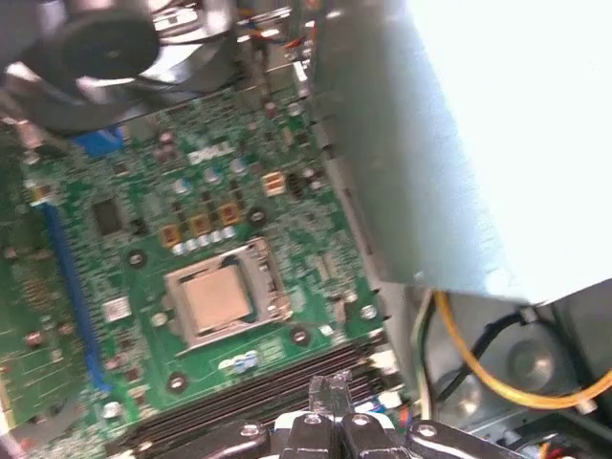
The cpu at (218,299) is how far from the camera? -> 21.7 cm from the camera.
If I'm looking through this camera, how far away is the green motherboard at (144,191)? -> 22.6 cm from the camera.
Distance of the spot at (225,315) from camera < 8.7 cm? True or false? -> false
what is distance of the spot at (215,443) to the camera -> About 9.0 cm.
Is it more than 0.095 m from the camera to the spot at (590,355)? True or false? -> true
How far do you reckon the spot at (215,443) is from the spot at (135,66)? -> ~13.3 cm
